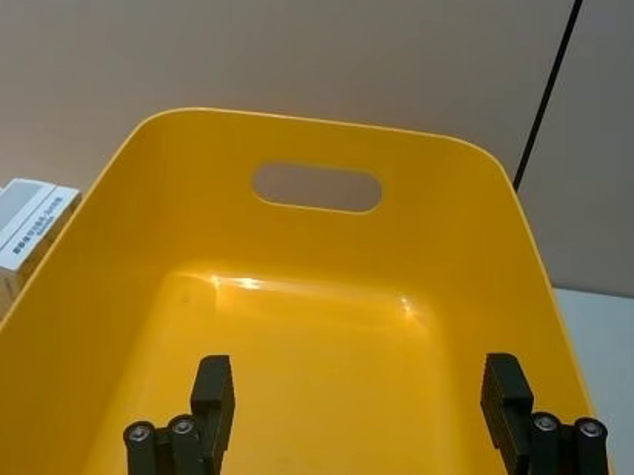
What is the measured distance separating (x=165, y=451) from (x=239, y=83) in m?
0.271

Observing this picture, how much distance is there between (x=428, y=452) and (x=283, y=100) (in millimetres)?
222

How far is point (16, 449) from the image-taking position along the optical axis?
0.709ft

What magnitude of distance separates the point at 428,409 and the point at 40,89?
312mm

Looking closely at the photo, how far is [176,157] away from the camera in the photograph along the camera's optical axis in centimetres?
35.7

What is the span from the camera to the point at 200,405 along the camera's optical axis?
0.500ft

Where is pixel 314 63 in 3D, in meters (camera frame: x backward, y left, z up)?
(-0.359, 0.001, 0.102)

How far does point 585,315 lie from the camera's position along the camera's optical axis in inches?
16.16

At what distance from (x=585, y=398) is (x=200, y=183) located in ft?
0.818

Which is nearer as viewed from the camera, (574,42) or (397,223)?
(574,42)

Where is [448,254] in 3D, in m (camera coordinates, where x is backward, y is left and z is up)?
(-0.373, -0.081, -0.011)

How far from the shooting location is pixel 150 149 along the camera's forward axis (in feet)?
1.108

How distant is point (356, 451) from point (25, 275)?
0.183m

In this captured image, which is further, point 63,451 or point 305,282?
point 305,282

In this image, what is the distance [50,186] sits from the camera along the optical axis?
29.3cm

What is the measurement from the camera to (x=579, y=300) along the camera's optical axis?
423 mm

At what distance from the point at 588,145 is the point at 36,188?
31.2 cm

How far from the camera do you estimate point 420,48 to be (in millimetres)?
346

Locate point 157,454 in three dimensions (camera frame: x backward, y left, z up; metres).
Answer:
(-0.142, 0.038, -0.051)

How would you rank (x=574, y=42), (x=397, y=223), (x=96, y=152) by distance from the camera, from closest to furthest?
(x=574, y=42) < (x=397, y=223) < (x=96, y=152)

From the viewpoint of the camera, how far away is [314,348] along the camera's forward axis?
0.371 metres

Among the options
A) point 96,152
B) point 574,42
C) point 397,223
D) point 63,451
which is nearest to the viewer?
point 63,451

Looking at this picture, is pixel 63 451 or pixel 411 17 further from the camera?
pixel 411 17
